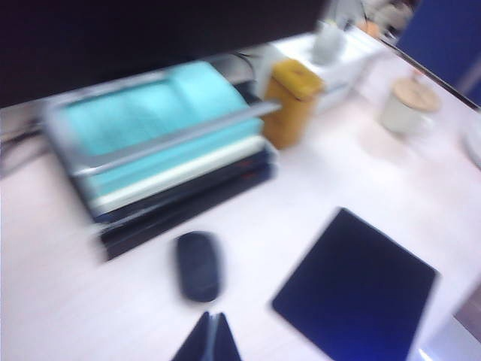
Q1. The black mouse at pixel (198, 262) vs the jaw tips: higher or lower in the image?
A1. In the image, the black mouse at pixel (198, 262) appears higher than the jaw tips.

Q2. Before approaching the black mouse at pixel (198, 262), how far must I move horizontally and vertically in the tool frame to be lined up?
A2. Move 2.1 inches left and 8.5 inches down.

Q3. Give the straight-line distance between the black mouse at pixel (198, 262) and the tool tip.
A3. Looks like 13.4 inches.

